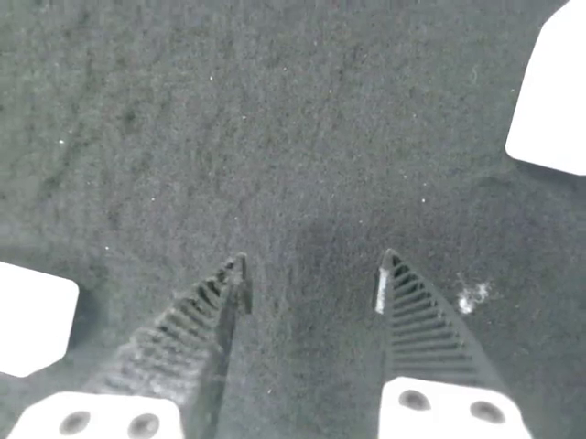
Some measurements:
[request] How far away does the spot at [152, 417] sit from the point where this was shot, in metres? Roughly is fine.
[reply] Approximately 0.08 m.
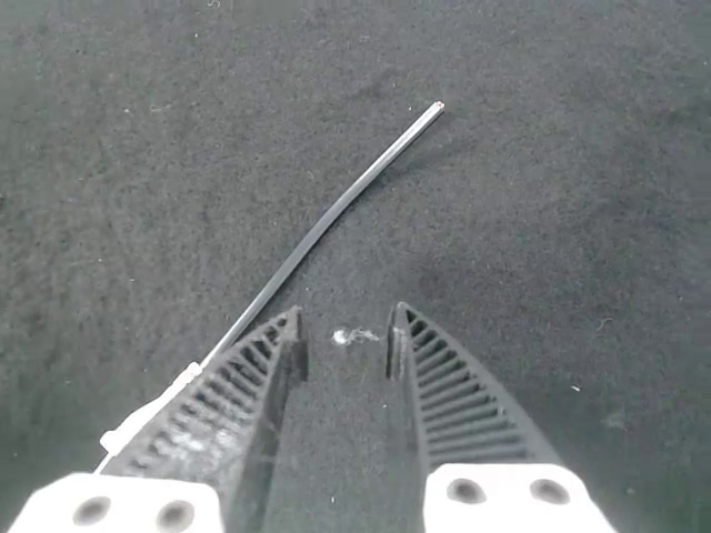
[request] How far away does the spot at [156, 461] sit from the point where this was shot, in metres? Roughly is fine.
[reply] Approximately 0.08 m.
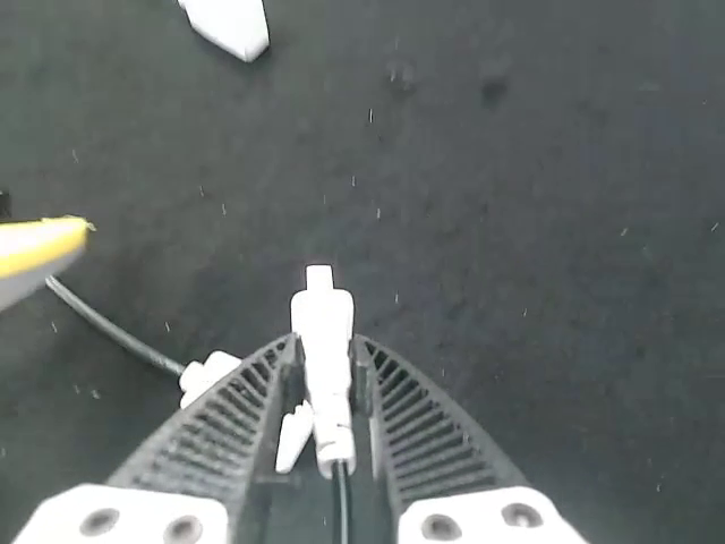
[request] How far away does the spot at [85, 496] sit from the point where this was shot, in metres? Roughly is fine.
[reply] Approximately 0.07 m.
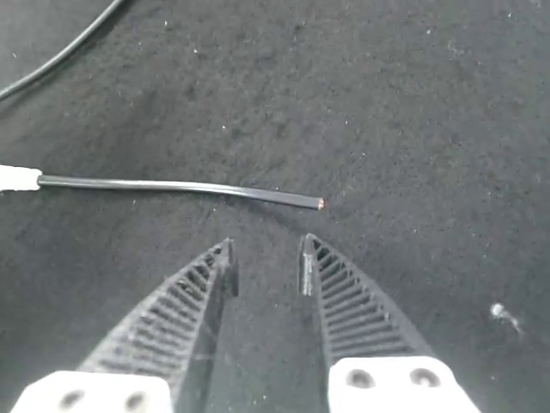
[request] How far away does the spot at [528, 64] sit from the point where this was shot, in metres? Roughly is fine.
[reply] Approximately 0.20 m.
